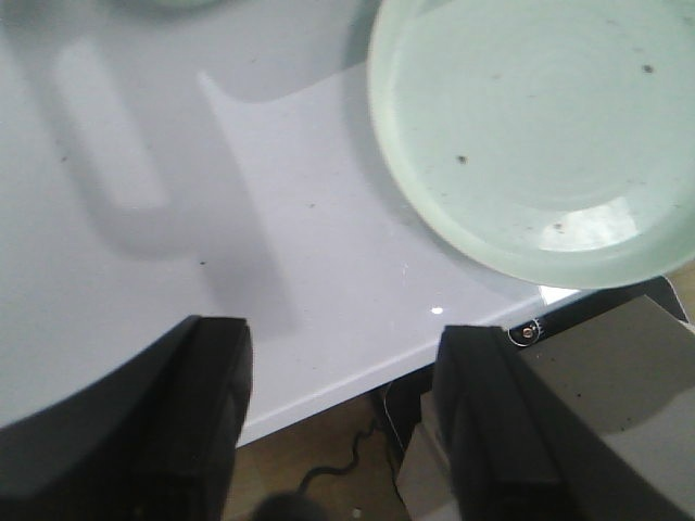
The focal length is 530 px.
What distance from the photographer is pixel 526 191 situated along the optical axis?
26.3 centimetres

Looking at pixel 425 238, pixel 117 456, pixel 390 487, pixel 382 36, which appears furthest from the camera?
pixel 390 487

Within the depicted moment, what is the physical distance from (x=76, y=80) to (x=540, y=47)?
0.761ft

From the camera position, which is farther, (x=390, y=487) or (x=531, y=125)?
(x=390, y=487)

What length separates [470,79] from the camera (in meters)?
0.262

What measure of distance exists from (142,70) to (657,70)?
0.833 feet

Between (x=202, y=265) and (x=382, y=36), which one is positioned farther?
(x=202, y=265)

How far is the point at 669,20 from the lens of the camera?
0.260m

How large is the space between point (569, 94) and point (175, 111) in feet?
0.643

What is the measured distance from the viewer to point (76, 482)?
0.062 metres

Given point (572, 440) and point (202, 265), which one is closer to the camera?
point (572, 440)

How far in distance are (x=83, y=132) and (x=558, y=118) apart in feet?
0.779

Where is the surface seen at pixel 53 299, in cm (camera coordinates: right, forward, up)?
(-15.0, 27.3, -3.2)

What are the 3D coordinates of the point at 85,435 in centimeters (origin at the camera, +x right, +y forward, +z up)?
(-3.5, 7.1, -2.6)

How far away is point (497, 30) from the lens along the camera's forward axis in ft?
0.859

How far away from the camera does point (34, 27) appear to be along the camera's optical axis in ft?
0.894

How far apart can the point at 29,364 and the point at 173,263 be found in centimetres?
8.9

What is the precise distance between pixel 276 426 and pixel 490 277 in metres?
0.133

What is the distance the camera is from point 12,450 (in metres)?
0.067

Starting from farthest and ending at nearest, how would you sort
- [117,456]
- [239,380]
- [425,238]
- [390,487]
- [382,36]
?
[390,487] > [425,238] > [382,36] > [239,380] > [117,456]

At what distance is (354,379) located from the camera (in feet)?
0.894

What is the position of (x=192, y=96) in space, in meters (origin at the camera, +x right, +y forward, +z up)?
(-0.079, 0.271, 0.071)

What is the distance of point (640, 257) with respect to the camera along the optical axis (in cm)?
25.7
